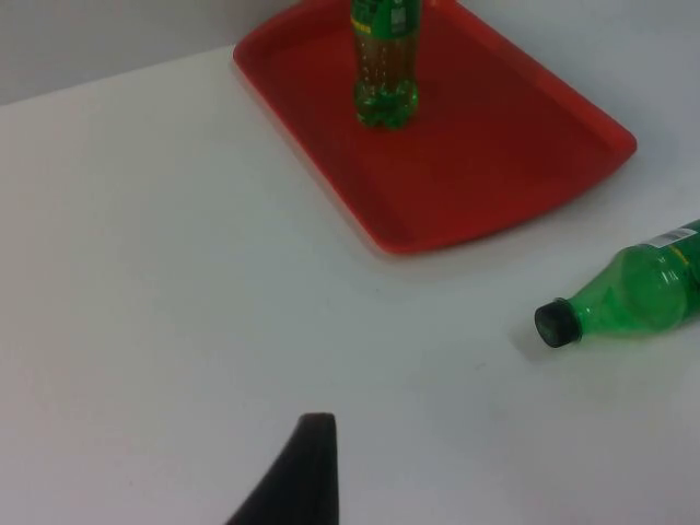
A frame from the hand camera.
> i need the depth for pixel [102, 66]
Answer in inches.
27 in
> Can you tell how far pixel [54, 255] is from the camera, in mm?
547 mm
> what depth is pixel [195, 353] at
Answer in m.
0.48 m
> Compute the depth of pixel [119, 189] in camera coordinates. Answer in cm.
59 cm
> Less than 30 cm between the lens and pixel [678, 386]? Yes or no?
no
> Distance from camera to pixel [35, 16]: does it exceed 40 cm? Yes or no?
yes
